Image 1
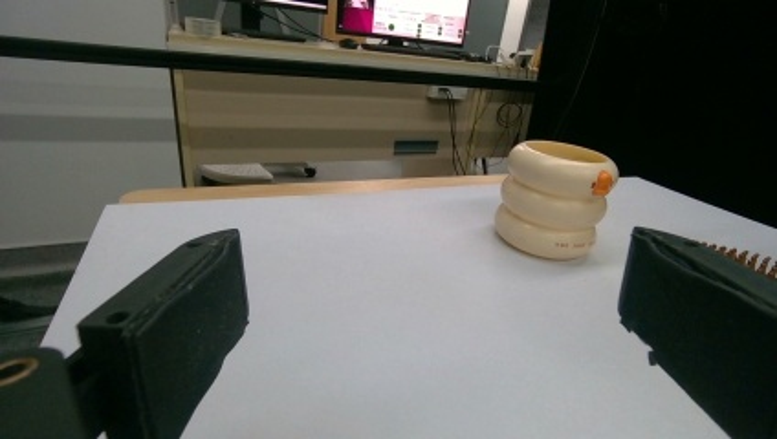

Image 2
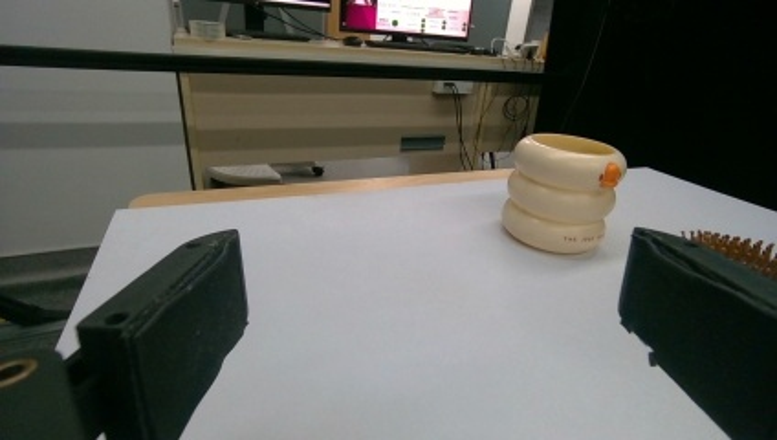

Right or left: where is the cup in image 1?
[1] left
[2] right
2
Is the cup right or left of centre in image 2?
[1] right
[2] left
1
